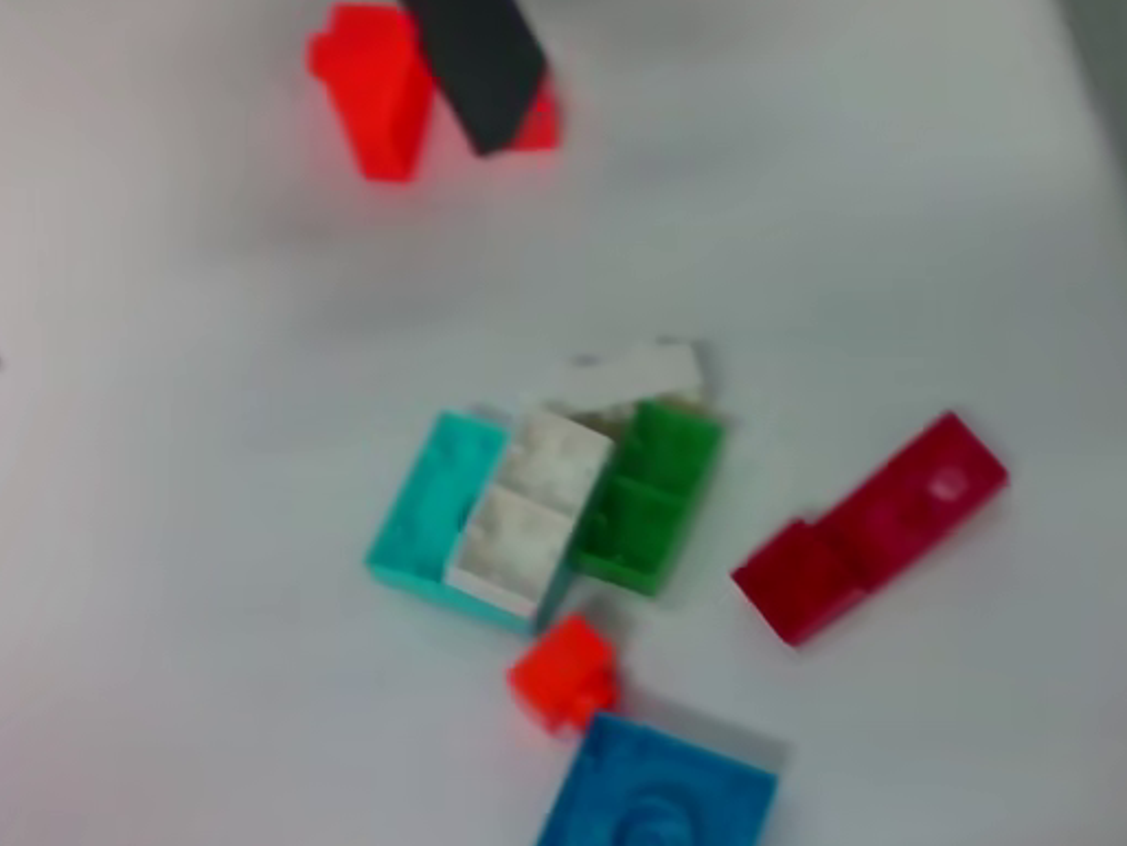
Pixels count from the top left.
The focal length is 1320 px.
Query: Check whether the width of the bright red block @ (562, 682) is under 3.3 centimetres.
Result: yes
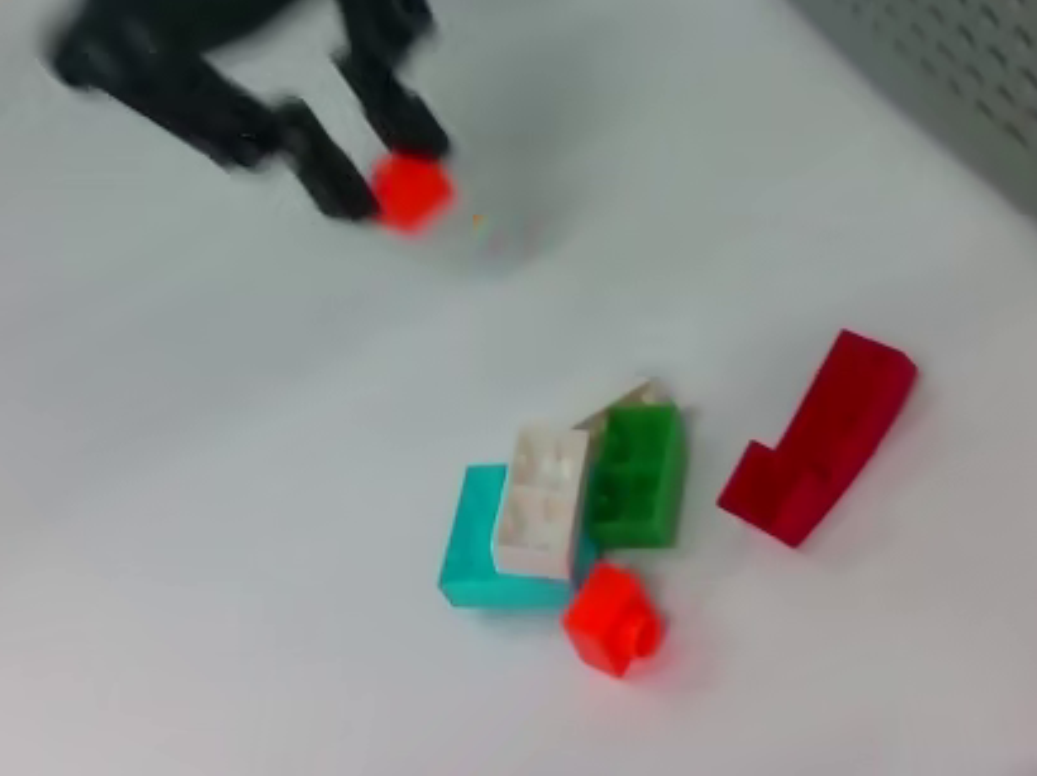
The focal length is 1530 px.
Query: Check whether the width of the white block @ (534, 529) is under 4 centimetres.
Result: yes
